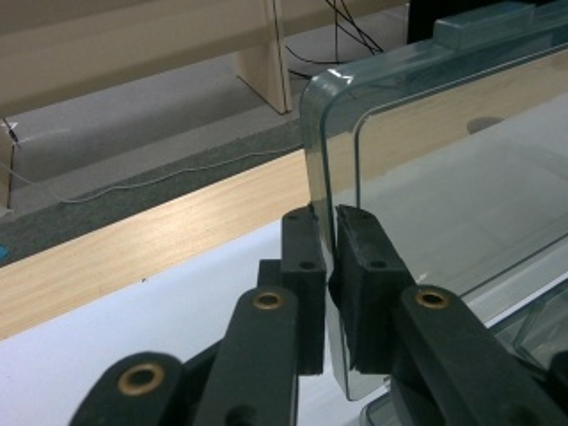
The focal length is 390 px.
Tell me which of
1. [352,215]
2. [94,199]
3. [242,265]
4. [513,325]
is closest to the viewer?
[352,215]

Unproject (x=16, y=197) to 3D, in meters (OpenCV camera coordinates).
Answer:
(-1.025, -0.058, 1.497)

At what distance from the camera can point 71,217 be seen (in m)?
1.374

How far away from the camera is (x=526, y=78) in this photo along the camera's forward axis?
0.414ft

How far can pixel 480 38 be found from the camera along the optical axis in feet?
0.314

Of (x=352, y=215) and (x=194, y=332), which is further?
(x=194, y=332)

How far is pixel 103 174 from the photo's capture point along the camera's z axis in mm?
1555

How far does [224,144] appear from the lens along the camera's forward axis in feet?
5.340

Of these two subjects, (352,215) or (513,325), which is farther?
(513,325)

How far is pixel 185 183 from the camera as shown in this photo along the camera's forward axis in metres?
1.456

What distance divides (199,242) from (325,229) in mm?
226

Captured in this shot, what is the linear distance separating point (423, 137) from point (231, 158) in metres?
1.468

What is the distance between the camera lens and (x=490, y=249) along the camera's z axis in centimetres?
19.5

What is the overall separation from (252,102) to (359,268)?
1902 millimetres

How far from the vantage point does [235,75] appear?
214.9cm

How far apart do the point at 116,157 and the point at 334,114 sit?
5.663ft

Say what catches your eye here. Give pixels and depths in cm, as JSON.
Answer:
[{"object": "lid", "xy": [485, 160], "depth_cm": 15.5}]

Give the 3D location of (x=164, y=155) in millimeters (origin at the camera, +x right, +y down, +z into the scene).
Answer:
(-499, -241, 1621)
